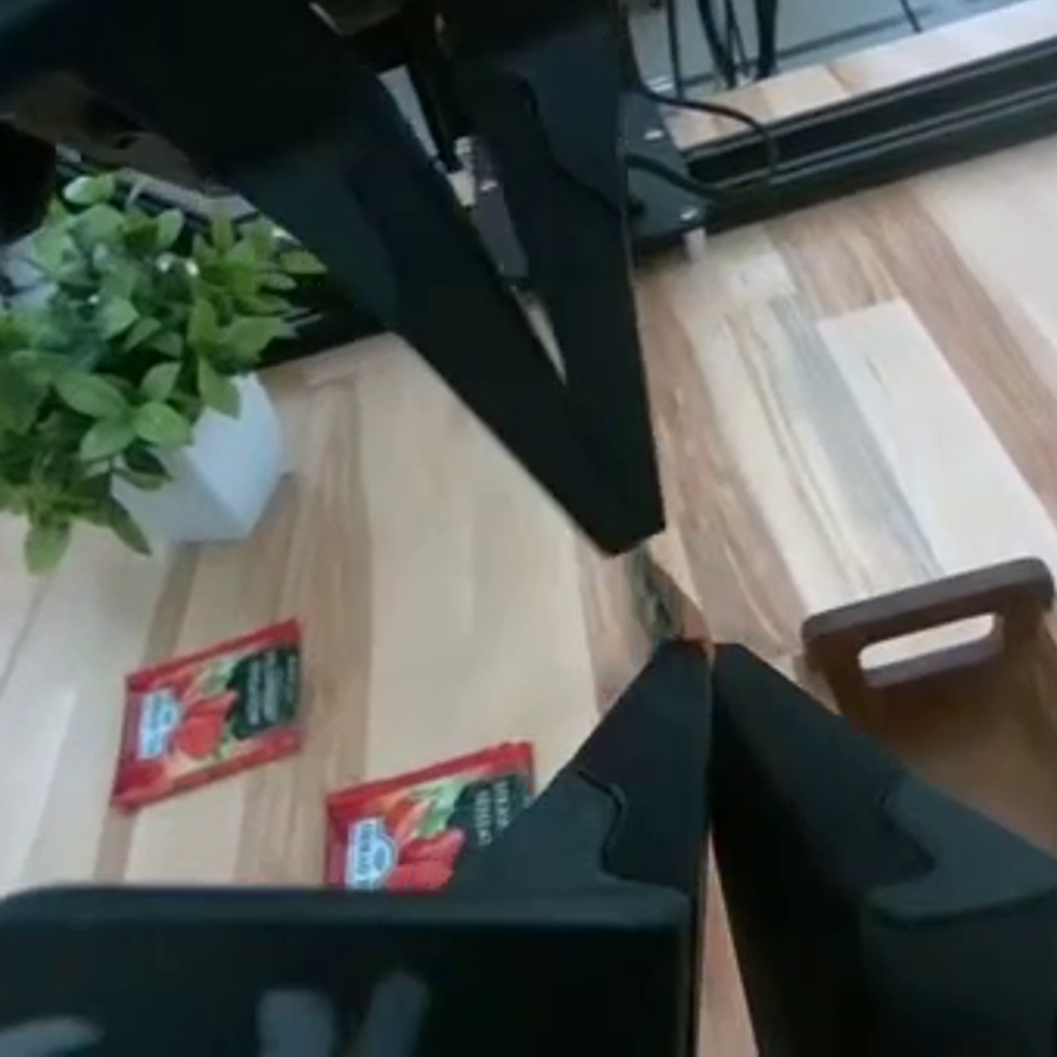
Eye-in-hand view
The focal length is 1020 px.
Taking the red sachet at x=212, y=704 as the reference point, is the wooden tray at x=987, y=710 to the right or to the left in the picture? Right.
Does the red sachet have a width larger than 5.5 centimetres? Yes.
